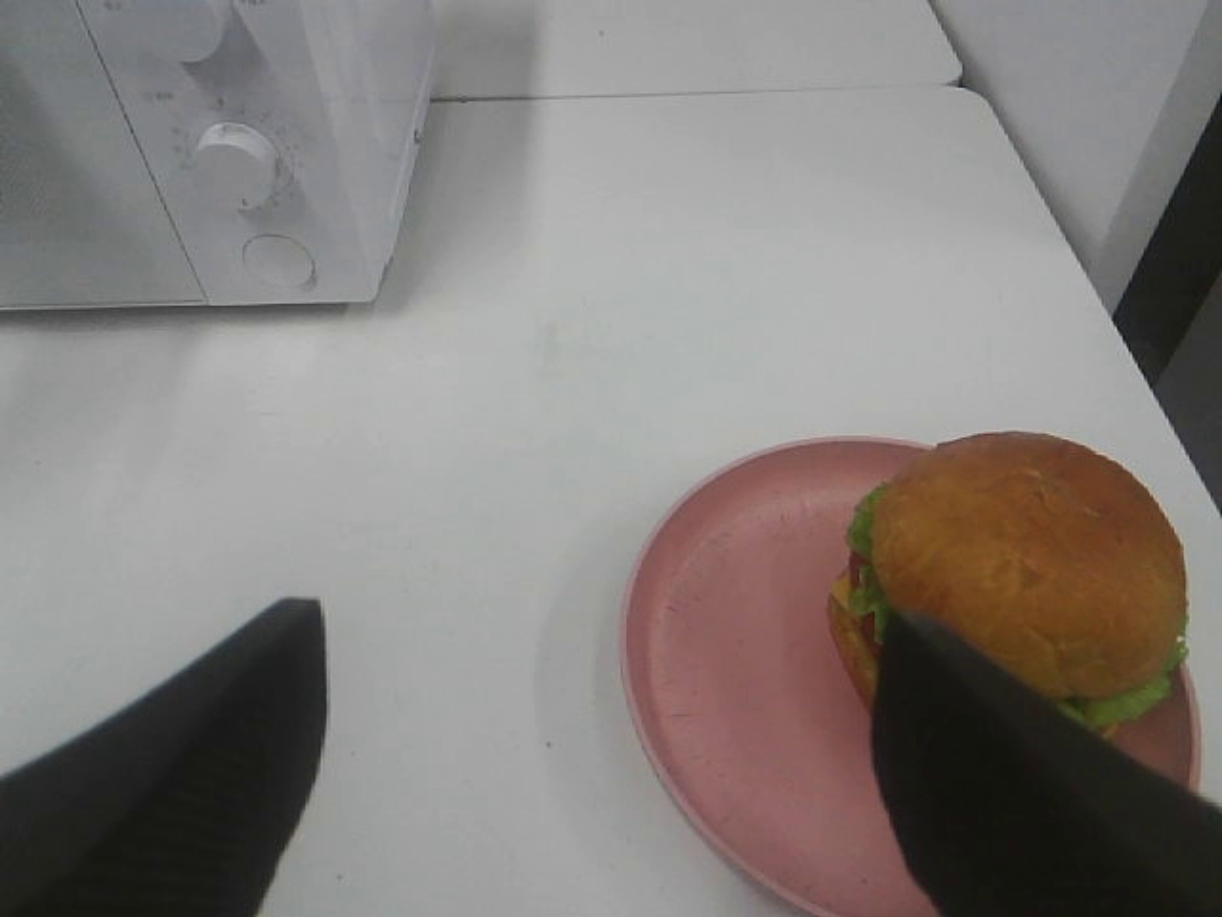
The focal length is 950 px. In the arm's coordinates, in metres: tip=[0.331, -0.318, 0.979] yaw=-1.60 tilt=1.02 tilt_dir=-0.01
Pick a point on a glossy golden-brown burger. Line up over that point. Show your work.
Glossy golden-brown burger: at (1022, 575)
Spot straight below the gripper: below the picture
Offset right in the picture ≈ 0.127 m
Offset up in the picture ≈ 0.095 m
Picture right, in the arm's axes = (cos(yaw), sin(yaw)) = (cos(-1.60), sin(-1.60)) = (-0.029, -1.000)
Picture up, in the arm's axes = (-sin(yaw), cos(yaw)) = (1.000, -0.029)
Move = offset right · picture right + offset up · picture up = 0.127 · (-0.029, -1.000) + 0.095 · (1.000, -0.029) = (0.091, -0.130) m
Goal = tip + move = (0.331, -0.318) + (0.091, -0.130) = (0.422, -0.448) m
Distance to move = √(0.091² + (-0.130)²) = 0.159 m
Lined up before moving (within 0.02 m)? 0.159 ≥ 0.02, so no
